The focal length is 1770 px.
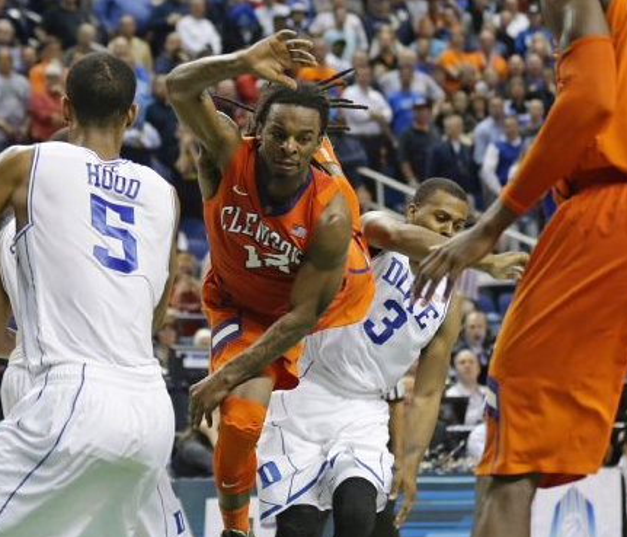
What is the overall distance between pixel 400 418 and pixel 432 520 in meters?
3.04

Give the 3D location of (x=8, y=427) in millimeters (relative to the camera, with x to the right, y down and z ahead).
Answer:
(-868, 450, 5041)

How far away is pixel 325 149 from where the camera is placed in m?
7.07

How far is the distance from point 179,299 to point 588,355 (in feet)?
38.0

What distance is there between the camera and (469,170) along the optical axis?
2050 cm

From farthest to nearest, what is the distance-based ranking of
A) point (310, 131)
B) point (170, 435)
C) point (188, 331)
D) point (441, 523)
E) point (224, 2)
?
point (224, 2)
point (188, 331)
point (441, 523)
point (310, 131)
point (170, 435)

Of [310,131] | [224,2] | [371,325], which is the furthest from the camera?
[224,2]

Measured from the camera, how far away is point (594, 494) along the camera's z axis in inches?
523

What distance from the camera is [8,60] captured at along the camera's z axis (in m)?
17.9

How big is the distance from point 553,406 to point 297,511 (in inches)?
107

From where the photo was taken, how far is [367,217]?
731 cm

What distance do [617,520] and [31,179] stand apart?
9168 mm

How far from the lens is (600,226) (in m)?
4.70

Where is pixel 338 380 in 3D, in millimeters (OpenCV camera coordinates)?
(108, 487, 7711)

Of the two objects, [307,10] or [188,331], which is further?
[307,10]

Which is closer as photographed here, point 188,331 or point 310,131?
point 310,131

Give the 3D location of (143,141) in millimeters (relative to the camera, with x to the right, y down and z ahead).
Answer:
(-1726, -1284, 18021)

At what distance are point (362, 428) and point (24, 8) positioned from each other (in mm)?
13955

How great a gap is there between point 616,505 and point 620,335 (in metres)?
9.06

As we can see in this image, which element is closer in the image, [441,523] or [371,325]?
[371,325]

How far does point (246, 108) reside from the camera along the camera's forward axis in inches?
272

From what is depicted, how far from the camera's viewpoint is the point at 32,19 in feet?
67.0

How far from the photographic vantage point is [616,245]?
15.4 ft
